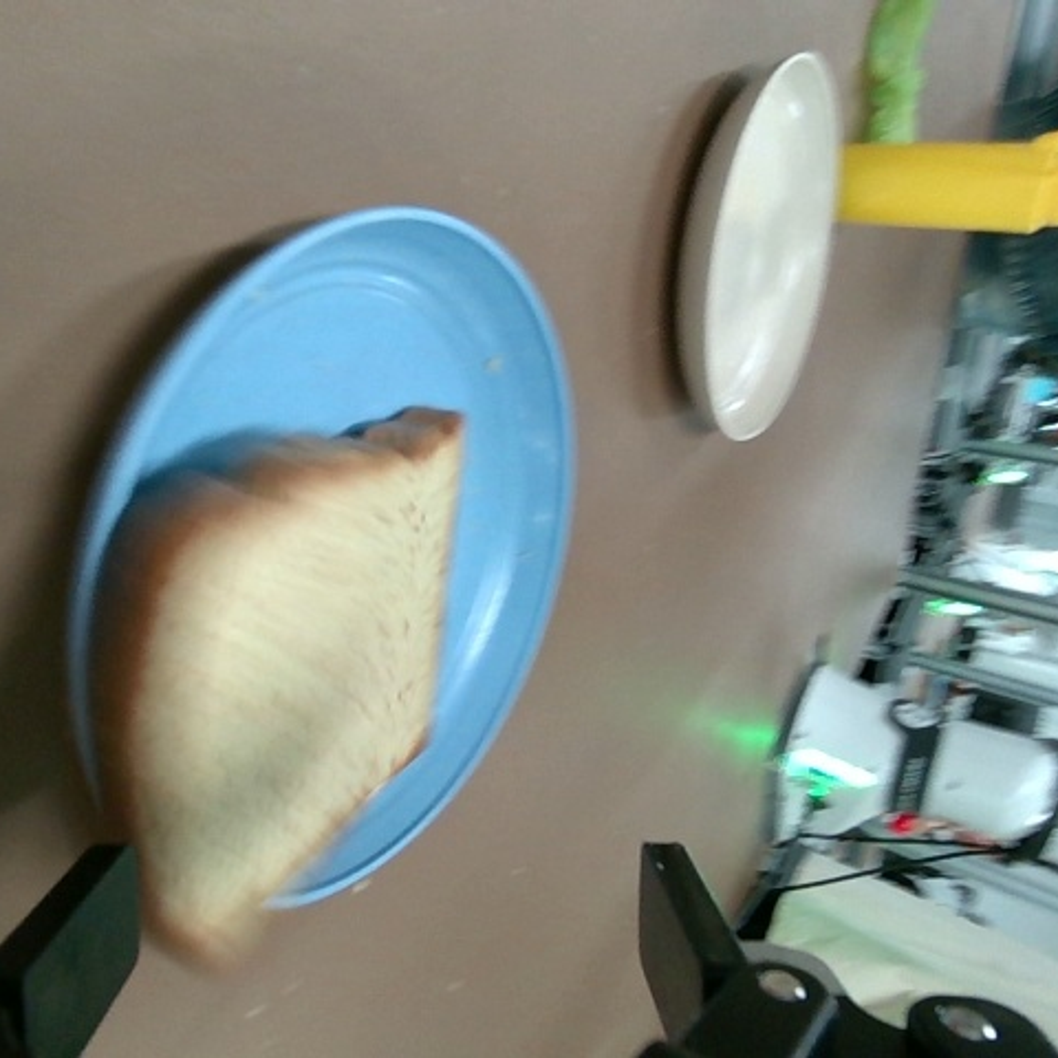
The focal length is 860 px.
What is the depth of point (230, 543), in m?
0.176
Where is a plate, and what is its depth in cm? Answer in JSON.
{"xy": [397, 307], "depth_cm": 24.9}
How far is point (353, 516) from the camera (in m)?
0.213
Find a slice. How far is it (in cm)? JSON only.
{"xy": [285, 662], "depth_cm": 19.7}
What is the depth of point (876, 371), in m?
0.936
